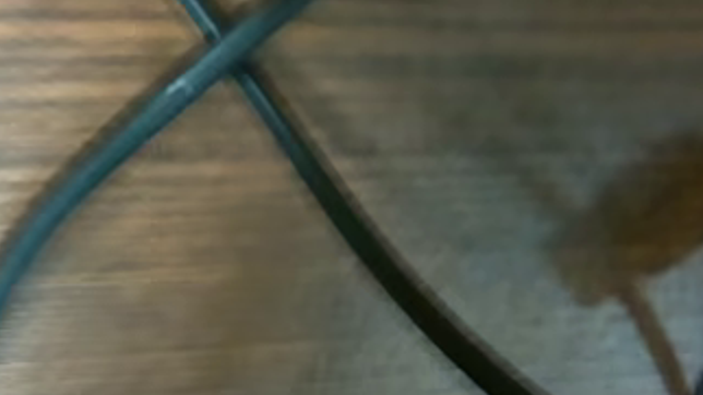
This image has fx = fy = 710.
What depth would a depth sensor at the camera report for point x=88, y=234? Give it in cm. Leave out the unit. -> 8.8
Does point x=396, y=121 lie farther from the camera than point x=647, y=306? -> No.
What's the range from the camera to point x=234, y=334? Give it in cm. Leave out the unit. -> 10.2
Depth to point x=394, y=38, please. Give it in cm. Leave out the unit. -> 9.1
What distance separates point x=156, y=105 from point x=647, y=306? Give it in cm. Leave out the unit. -> 8.9
Find the distance between point x=156, y=105 and the camera. Give it in cm. Leave out the unit. -> 8.4
Depth to point x=529, y=97, please. Give it in cm. Leave out the unit. -> 10.1
